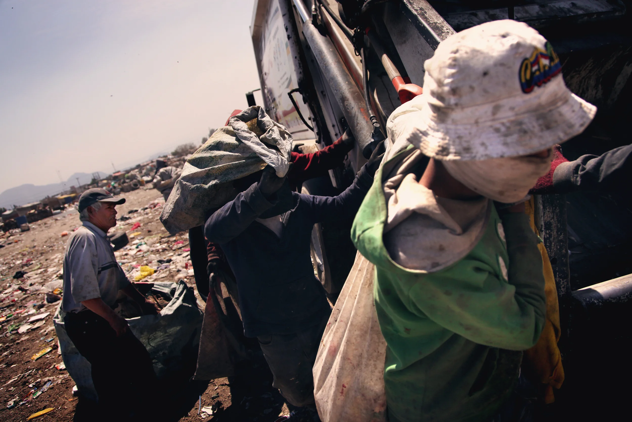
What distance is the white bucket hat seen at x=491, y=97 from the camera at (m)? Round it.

0.6

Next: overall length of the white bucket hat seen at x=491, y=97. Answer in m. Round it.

0.4

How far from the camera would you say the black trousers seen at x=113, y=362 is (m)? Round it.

1.8

